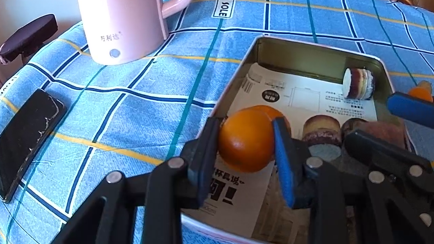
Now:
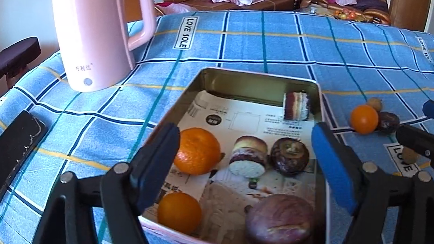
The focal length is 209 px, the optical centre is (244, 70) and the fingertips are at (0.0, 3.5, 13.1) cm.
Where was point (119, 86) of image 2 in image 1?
[152, 58]
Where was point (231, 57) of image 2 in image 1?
[277, 28]
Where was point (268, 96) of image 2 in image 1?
[327, 72]
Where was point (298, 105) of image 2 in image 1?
[363, 82]
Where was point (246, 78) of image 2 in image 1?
[304, 50]
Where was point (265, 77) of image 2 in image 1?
[325, 50]
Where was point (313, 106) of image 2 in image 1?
[376, 84]
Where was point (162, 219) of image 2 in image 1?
[223, 220]
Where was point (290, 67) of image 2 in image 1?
[340, 42]
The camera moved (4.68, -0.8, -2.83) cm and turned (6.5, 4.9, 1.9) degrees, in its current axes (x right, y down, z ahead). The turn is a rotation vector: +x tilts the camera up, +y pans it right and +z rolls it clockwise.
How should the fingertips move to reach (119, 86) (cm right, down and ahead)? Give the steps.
In image 1: (152, 58)
Lens distortion: too large to triangulate
Estimated depth ≈ 28.8 cm
Right of the camera ≈ -19.8 cm
Down from the camera ≈ 2.6 cm
Offset = (right, down, depth) - fingertips = (-19.8, 2.6, 28.8) - (0.0, 3.5, 13.1) = (-19.8, -0.9, 15.7) cm
Would closing now pinch that exact spot? no
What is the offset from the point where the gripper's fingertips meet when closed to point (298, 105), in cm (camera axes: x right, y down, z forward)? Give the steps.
In image 1: (363, 82)
Lens distortion: too large to triangulate
Estimated depth ≈ 22.6 cm
Right of the camera ≈ 6.0 cm
Down from the camera ≈ 3.9 cm
Offset = (right, down, depth) - fingertips = (6.0, 3.9, 22.6) - (0.0, 3.5, 13.1) = (6.0, 0.4, 9.5) cm
Would closing now pinch that exact spot? no
